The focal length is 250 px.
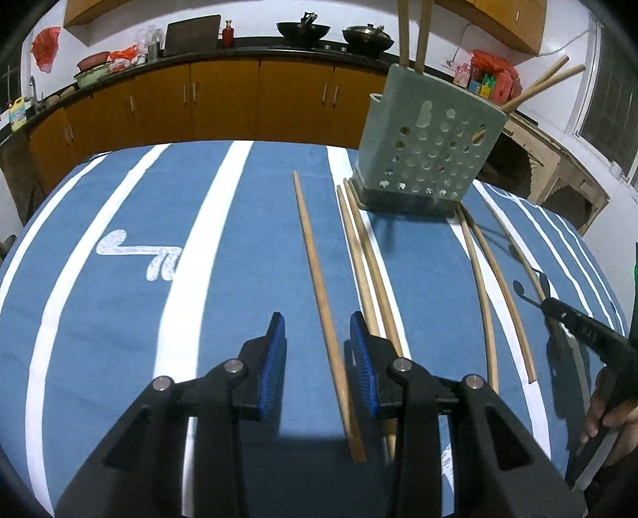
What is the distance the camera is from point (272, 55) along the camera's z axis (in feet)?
2.92

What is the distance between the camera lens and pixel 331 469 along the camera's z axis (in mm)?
93

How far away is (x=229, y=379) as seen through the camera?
0.226ft

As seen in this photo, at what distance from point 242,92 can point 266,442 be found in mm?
1401

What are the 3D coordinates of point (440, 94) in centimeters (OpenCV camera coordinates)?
(9.7, -13.2, 14.4)

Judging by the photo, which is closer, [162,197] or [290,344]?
[290,344]

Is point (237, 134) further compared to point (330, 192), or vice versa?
point (237, 134)

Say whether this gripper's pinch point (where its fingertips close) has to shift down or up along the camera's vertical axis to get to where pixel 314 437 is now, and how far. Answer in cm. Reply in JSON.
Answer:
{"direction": "down", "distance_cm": 5.9}

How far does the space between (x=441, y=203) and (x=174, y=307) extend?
274 mm

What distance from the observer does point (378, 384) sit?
71 mm

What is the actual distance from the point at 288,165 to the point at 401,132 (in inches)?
5.77

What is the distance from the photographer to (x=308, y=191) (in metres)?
0.25

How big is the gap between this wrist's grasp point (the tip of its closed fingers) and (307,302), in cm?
3.2

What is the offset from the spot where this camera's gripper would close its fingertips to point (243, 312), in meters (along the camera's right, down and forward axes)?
(-0.048, -0.001, 0.018)

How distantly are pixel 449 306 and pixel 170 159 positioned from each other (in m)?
0.36

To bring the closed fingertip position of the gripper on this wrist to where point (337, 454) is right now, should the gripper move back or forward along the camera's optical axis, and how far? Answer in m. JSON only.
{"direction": "back", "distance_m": 0.031}

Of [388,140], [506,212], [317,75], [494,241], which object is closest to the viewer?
[388,140]

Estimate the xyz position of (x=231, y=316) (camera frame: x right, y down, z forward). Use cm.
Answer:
(-5.5, 3.6, 14.5)

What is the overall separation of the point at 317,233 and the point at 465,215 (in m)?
0.21

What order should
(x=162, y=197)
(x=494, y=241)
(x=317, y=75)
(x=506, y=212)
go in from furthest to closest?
(x=317, y=75) > (x=506, y=212) > (x=494, y=241) > (x=162, y=197)

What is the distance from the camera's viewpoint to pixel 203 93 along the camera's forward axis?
38.88 inches

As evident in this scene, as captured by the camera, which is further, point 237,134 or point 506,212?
point 237,134

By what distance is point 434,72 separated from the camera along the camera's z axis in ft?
4.40

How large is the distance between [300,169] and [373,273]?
0.526 feet

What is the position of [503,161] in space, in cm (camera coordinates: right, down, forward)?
(126.2, -67.1, 121.4)

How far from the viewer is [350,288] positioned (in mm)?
174

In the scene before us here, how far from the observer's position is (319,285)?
0.557ft
